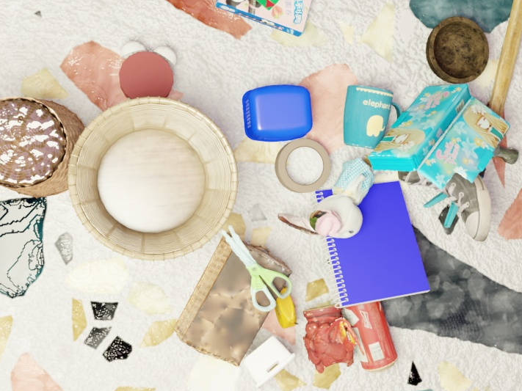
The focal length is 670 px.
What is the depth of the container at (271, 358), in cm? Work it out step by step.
Opposite edges: (250, 375), (285, 346)
True span ≈ 7.6 cm
Span in pixels = sqrt((285 - 250)^2 + (375 - 346)^2) = 45 px
Distance = focal length * true span / span in pixels = 670 * 7.6 / 45 = 113.2 cm
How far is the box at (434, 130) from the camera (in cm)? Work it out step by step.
Opposite edges: (368, 155), (517, 154)
True span ≈ 25.4 cm
Span in pixels = sqrt((517 - 368)^2 + (155 - 154)^2) = 149 px
Distance = focal length * true span / span in pixels = 670 * 25.4 / 149 = 114.2 cm
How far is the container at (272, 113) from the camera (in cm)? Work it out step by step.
Opposite edges: (243, 113), (312, 113)
True span ≈ 11.8 cm
Span in pixels = 312 - 243 = 69 px
Distance = focal length * true span / span in pixels = 670 * 11.8 / 69 = 114.6 cm
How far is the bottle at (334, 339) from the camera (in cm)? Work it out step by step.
Opposite edges: (322, 307), (322, 372)
True span ≈ 11.2 cm
Span in pixels = 372 - 307 = 65 px
Distance = focal length * true span / span in pixels = 670 * 11.2 / 65 = 115.4 cm
